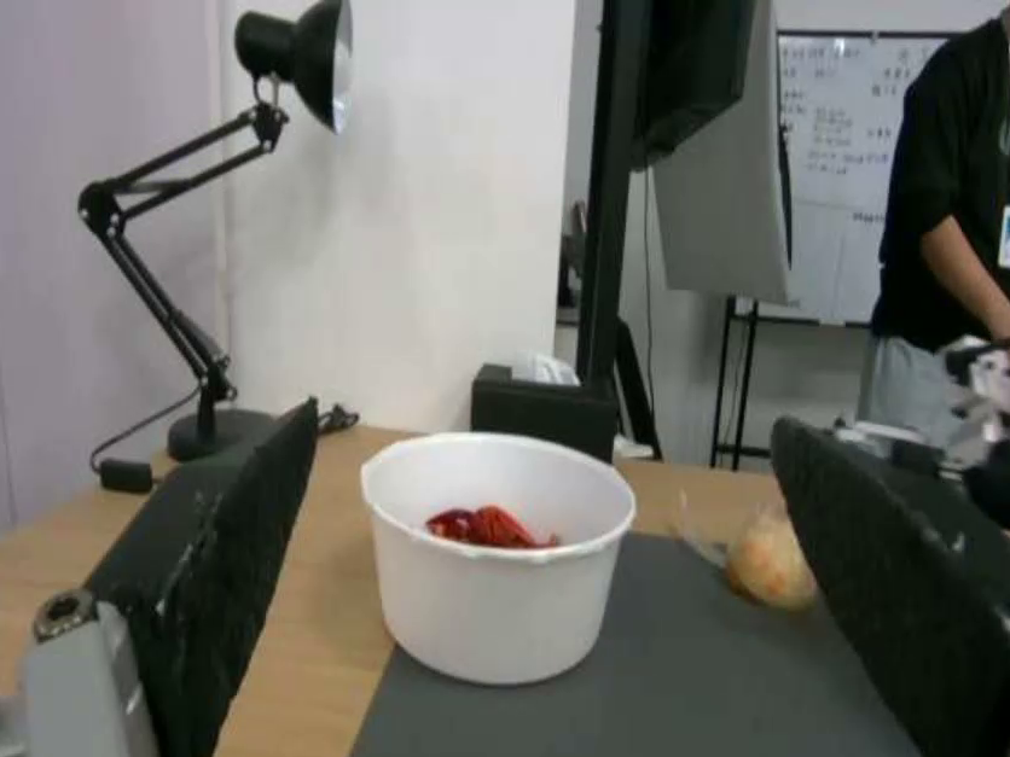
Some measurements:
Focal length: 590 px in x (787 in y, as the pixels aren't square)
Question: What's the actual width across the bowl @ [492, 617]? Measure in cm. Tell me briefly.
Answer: Edge to edge, the bowl @ [492, 617] spans 18.3 cm.

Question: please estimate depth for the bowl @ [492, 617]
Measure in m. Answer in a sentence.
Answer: Looking through the camera, the bowl @ [492, 617] is about 0.414 m away.

